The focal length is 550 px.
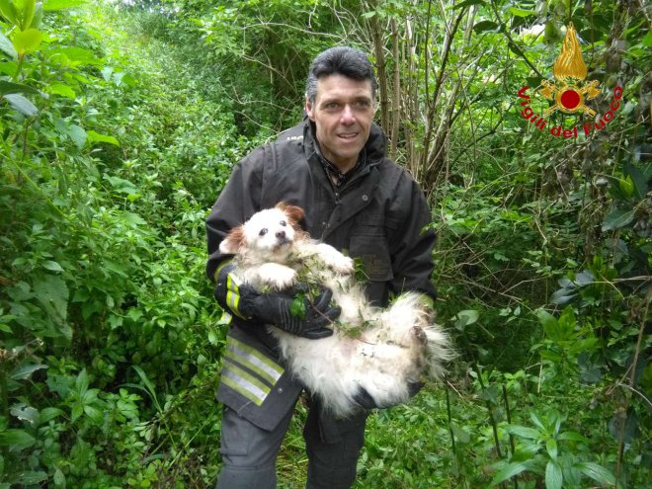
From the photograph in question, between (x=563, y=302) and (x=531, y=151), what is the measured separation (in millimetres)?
1929

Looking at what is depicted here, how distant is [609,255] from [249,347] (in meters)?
1.71

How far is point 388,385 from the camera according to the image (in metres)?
2.61

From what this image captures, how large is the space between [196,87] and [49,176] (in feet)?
19.0

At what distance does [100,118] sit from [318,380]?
11.6ft

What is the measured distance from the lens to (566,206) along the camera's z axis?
11.0ft

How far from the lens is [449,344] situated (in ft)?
9.41

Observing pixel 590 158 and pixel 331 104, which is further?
pixel 331 104

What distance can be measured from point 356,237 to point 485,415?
4.88 ft

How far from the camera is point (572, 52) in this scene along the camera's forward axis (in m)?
2.32

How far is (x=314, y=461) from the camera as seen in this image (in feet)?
10.00

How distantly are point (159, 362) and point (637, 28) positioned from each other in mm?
3374

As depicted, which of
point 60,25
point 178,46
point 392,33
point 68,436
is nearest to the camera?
point 68,436

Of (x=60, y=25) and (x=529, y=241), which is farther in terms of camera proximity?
(x=60, y=25)

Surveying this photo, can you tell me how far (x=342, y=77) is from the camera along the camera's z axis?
110 inches

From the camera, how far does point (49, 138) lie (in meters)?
2.86

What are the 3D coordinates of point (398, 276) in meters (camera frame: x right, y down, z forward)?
(0.41, 0.18, 3.14)

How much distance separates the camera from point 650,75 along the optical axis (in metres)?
1.93

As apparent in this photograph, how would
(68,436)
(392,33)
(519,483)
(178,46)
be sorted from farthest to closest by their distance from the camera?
(178,46), (392,33), (68,436), (519,483)

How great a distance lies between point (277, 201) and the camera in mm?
2906

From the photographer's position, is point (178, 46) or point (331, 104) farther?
point (178, 46)

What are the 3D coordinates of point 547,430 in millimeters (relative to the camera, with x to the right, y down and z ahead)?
(866, 725, 2152)

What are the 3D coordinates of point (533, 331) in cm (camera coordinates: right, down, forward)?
(183, 76, 484)
